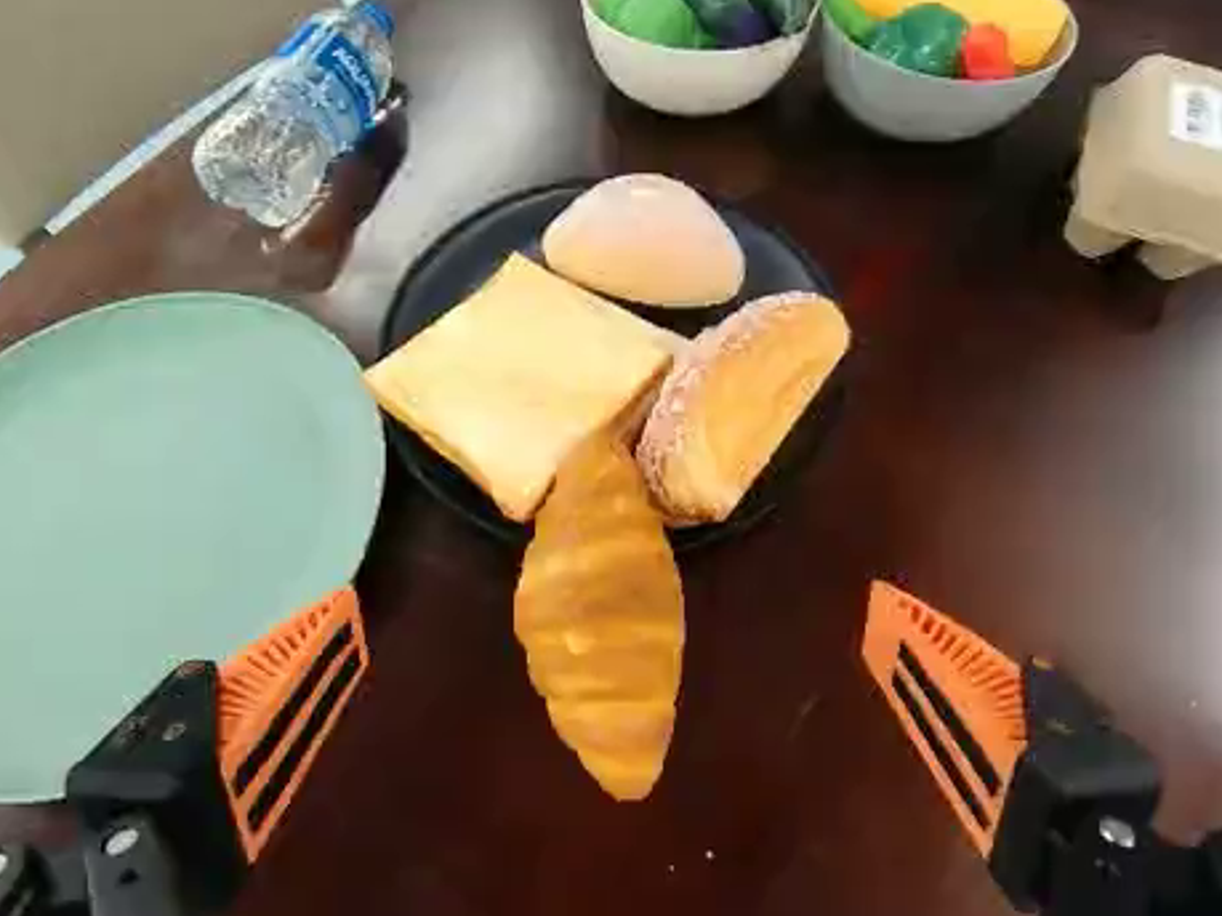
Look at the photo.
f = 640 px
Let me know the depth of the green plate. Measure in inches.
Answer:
Roughly 12.2 inches.
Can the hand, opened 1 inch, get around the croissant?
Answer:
Nope.
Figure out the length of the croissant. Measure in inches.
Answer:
Roughly 5.6 inches.
